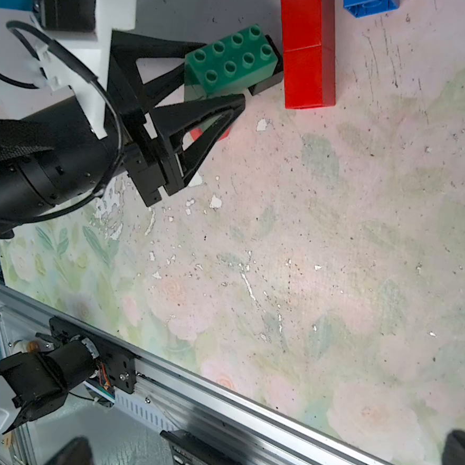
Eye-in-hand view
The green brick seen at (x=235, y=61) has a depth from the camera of 10.6in.
